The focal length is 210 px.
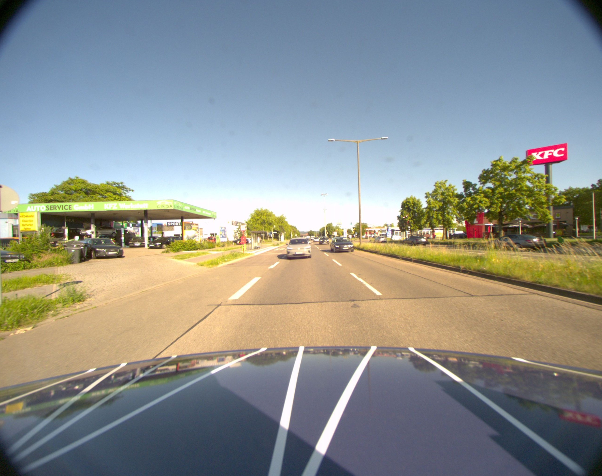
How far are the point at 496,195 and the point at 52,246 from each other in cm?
4393

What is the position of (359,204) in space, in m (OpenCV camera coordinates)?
(6.38, -3.60, 23.10)

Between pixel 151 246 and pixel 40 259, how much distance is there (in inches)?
492

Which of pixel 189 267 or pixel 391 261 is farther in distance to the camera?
pixel 189 267

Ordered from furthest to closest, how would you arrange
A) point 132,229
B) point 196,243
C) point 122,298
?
1. point 132,229
2. point 196,243
3. point 122,298

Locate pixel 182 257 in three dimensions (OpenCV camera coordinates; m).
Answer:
(-10.41, 1.76, 18.74)

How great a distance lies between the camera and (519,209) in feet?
90.9

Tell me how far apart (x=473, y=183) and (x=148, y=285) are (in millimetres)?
40665

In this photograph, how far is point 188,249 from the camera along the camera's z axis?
2533 cm

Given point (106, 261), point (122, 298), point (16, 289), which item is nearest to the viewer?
point (122, 298)

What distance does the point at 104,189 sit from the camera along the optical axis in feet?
145

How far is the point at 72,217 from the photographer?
3158 centimetres

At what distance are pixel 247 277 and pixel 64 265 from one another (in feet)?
39.4

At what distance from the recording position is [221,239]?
37868 mm

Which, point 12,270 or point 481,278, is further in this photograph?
point 12,270

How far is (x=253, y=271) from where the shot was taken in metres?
11.2

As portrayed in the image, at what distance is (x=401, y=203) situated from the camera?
181ft

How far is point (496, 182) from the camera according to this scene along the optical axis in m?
27.8

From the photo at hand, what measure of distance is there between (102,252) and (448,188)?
4908 centimetres

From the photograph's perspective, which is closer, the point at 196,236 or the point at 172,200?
the point at 172,200

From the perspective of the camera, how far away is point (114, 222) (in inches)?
1495

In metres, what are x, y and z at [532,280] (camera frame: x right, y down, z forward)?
(6.25, 1.14, 5.70)

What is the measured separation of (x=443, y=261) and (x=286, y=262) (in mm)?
9204
